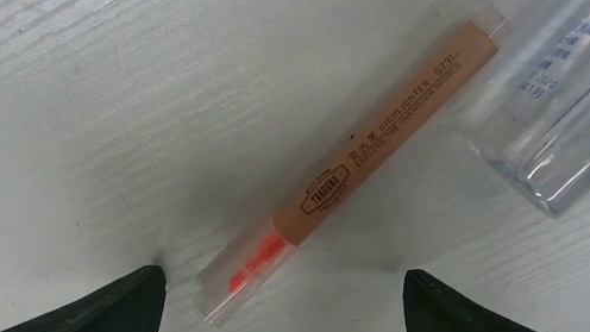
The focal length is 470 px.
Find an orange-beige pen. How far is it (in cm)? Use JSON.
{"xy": [381, 151], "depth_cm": 13.0}
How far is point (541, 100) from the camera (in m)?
0.11
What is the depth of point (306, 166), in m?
0.14
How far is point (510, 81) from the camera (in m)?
0.13
